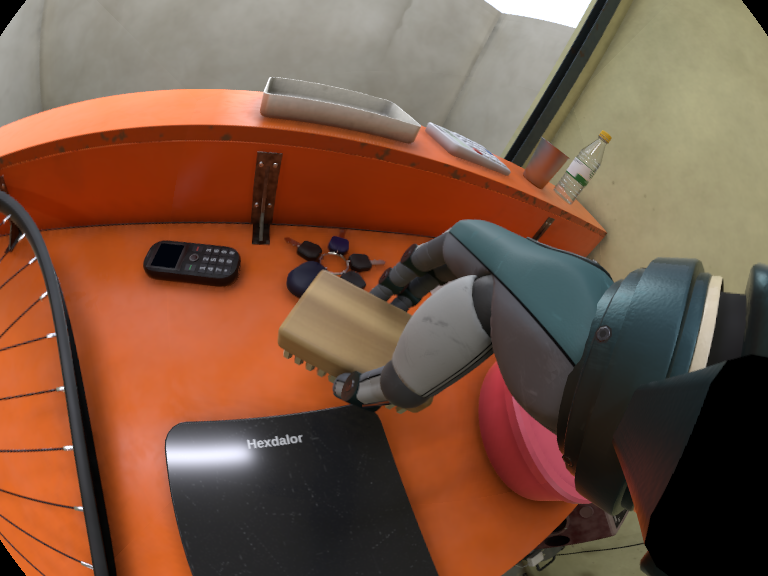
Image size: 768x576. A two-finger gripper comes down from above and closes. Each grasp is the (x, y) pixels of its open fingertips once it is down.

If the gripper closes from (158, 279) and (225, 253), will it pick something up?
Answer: No

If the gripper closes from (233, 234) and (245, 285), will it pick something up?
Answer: No

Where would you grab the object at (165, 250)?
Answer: [[180, 296], [204, 240]]

